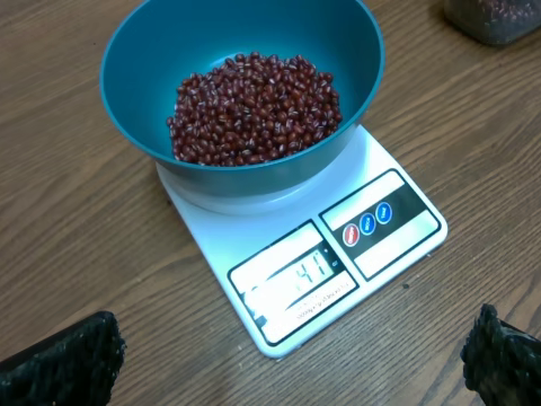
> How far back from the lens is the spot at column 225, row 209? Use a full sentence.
Looking through the camera, the spot at column 225, row 209 is about 0.236 m away.
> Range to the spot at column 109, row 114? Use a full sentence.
The spot at column 109, row 114 has a depth from the camera of 0.204 m.
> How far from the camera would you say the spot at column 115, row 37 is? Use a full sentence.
Relative to the camera, the spot at column 115, row 37 sits at a depth of 0.233 m.
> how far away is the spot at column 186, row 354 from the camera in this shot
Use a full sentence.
From where the picture was taken, the spot at column 186, row 354 is about 0.241 m away.
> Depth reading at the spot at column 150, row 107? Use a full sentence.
The spot at column 150, row 107 is at a depth of 0.260 m.
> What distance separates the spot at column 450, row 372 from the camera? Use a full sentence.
From where the picture was taken, the spot at column 450, row 372 is about 0.217 m away.
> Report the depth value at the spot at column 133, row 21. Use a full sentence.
Relative to the camera, the spot at column 133, row 21 sits at a depth of 0.242 m.
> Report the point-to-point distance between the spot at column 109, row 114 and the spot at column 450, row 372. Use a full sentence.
The real-world distance between the spot at column 109, row 114 and the spot at column 450, row 372 is approximately 0.250 m.
